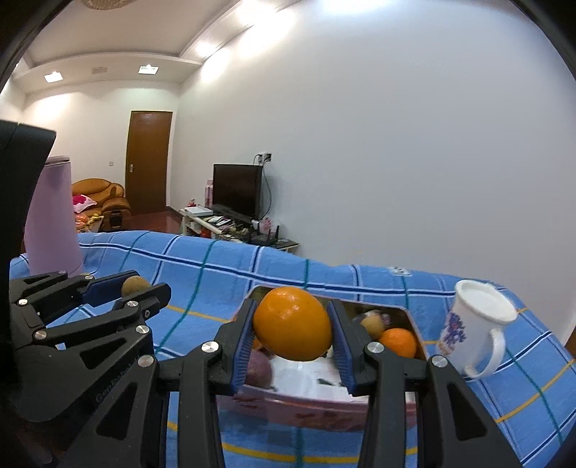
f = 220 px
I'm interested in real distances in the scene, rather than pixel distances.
### Report the point-to-point distance between the spot at <433, 144> and the spot at <152, 158>.
4.46 m

### For this image, determine the depth of the spot at <193, 149>.
It's roughly 2.84 m from the lens.

### How far away from the viewer does the spot at <152, 158> sit?
3.44 m.

### Tell me if the spot at <433, 144> is nearer to the camera than 0.6 m. Write 1 for yes and 0 for no.
0

### Could you tell me how far apart the spot at <308, 297> and the spot at <252, 163> really are?
My estimate is 2.03 m.

